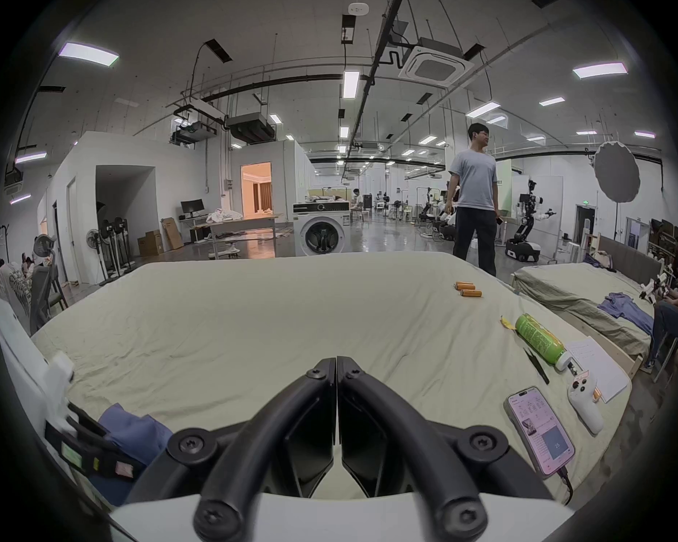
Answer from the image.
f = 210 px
How far is the spot at x=401, y=213 beyond the spot at x=406, y=336 as seen from the camera?
[a] 12.20 m [b] 6.93 m
Answer:
[b] 6.93 m
camera to the spot at x=223, y=142 longer than camera to the spot at x=239, y=179?
[a] Yes [b] No
Answer:
[b] No
Of the spot at x=192, y=212 and the spot at x=380, y=215, is the latter farther from the camera?
[a] No [b] Yes
Answer:
[b] Yes
In this image, is the spot at x=303, y=331 over 1.1 m away from the camera?
[a] No [b] Yes
Answer:
[a] No
How long would a straight line from the spot at x=192, y=212 to the spot at x=406, y=336 be?
[a] 6.65 m [b] 14.18 m [c] 3.11 m [d] 30.26 m
Answer:
[a] 6.65 m
